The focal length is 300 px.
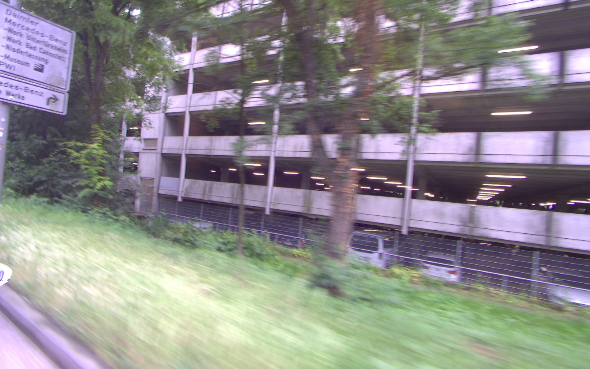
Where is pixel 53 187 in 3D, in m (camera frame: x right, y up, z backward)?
(-9.14, 0.18, -11.41)

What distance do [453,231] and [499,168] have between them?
295 cm

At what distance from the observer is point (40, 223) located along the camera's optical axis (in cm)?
551

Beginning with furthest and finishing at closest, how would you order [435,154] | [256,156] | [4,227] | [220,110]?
[256,156]
[435,154]
[220,110]
[4,227]

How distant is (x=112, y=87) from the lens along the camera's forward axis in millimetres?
13662

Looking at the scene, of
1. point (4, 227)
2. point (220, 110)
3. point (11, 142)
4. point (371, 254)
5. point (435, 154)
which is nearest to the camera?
point (4, 227)

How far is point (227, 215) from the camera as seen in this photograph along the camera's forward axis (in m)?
19.0

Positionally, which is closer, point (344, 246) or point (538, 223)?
point (344, 246)

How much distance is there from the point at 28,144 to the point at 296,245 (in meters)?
11.8

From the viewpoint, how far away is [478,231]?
12097 mm

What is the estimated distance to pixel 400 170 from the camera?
669 inches

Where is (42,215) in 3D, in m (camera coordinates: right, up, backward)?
(-5.99, -0.51, -7.15)

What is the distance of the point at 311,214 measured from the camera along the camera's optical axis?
16.0 meters

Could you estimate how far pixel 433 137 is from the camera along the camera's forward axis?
10827mm

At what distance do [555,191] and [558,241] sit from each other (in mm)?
11815

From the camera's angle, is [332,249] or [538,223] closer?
[332,249]

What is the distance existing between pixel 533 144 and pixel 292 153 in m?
10.5

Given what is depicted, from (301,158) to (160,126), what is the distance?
12157 mm

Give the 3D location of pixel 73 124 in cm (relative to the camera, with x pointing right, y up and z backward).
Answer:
(-807, 239, -1097)

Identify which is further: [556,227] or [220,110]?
[556,227]

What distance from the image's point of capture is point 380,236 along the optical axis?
48.7 ft

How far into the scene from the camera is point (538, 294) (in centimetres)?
1334

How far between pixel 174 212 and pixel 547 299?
22.7 metres
